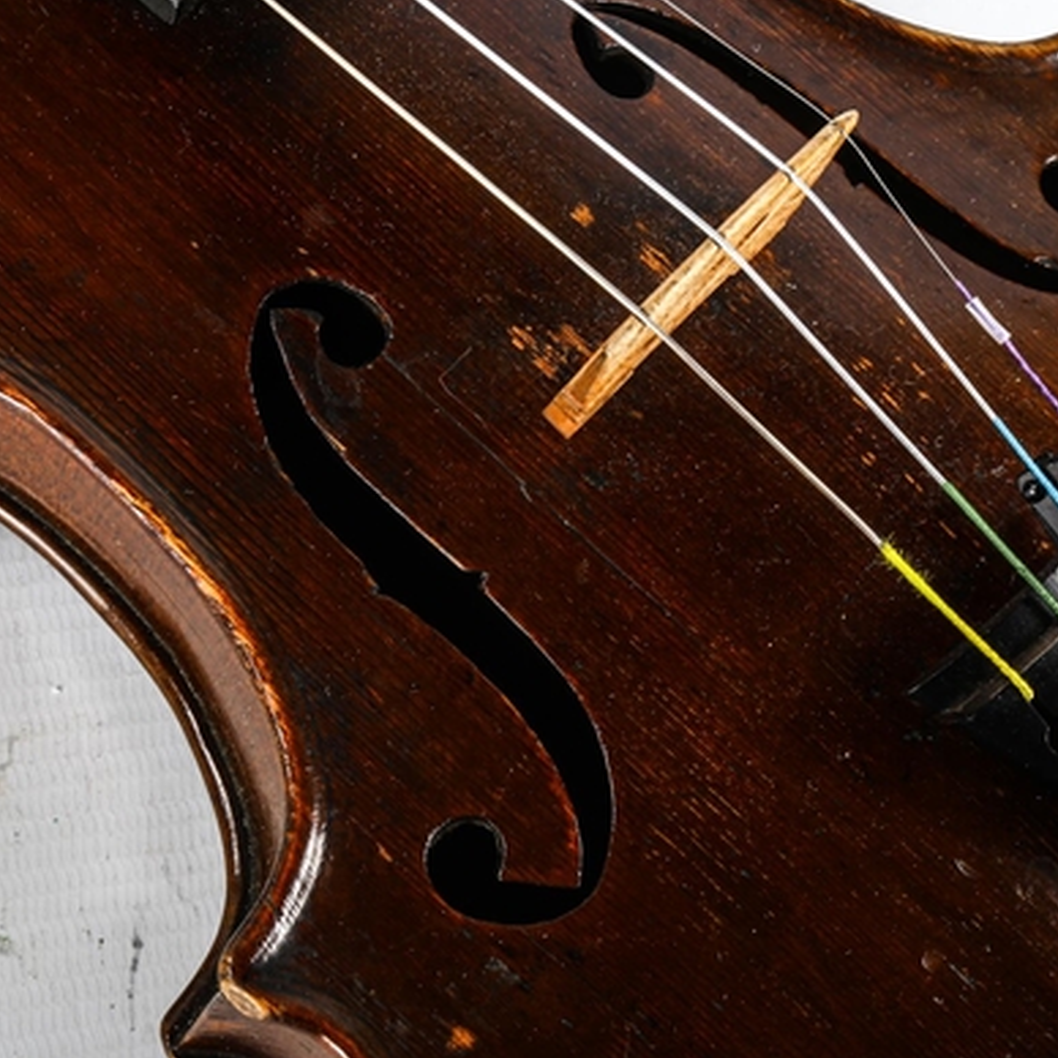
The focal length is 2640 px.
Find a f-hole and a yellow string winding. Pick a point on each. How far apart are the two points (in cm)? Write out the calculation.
F-hole: at (443, 612), depth ≈ 25.9 cm
Yellow string winding: at (953, 617), depth ≈ 25.4 cm
Offset across the image ≈ 4.9 cm
Depth offset = 25.9 - 25.4 = 0.5 cm
Total distance = √(offset across the image² + depth offset²) = √(4.9² + 0.5²) = 4.9 cm
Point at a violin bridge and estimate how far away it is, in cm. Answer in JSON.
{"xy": [696, 279], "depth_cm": 26.3}
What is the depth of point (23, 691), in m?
0.323
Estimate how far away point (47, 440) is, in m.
0.263
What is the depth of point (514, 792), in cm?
25.5
